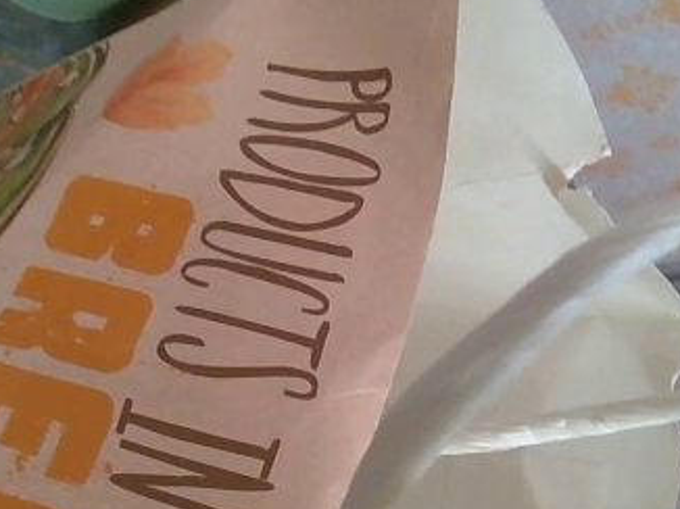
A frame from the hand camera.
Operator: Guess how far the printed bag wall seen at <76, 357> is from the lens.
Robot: 11.6 centimeters
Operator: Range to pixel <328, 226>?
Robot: 12.0 centimeters
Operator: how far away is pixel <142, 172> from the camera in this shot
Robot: 12.8 centimeters
